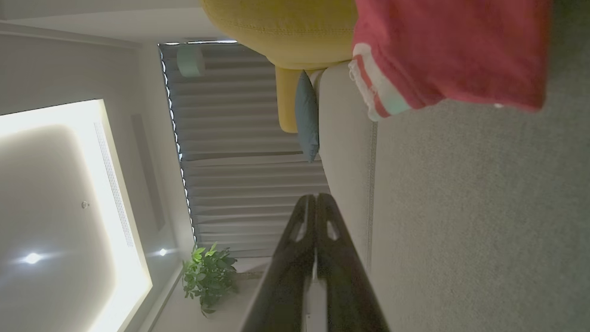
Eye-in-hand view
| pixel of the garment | [451, 19] |
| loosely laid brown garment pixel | No loosely laid brown garment in this image |
